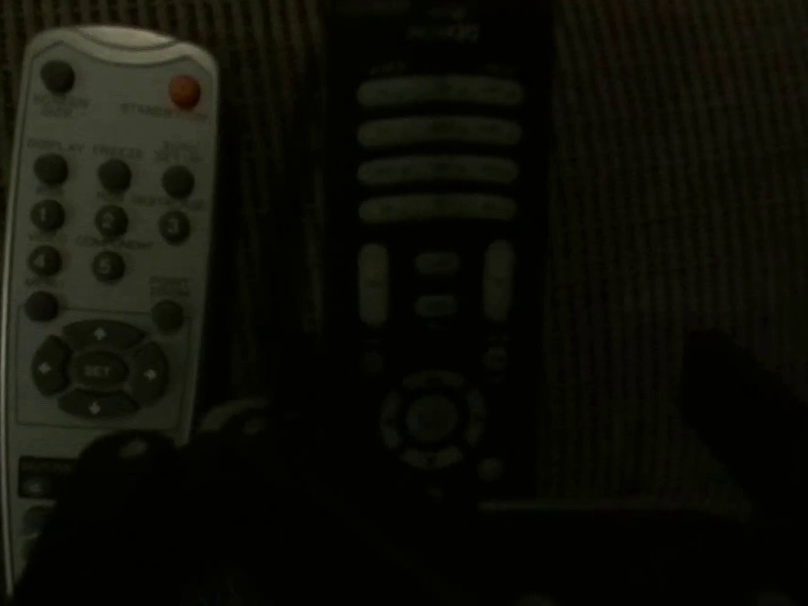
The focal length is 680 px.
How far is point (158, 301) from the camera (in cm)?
16.3
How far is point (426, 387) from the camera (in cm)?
13.4
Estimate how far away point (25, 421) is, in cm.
16.1
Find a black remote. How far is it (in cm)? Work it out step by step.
Position in the image: (438, 227)
Edge pixels: (326, 233), (547, 233)
Apparent size = 547 − 326 = 221 px
Physical size ≈ 4.3 cm
Depth = focal length × physical size ÷ apparent size = 680 × 4.3 ÷ 221 = 13.2 cm
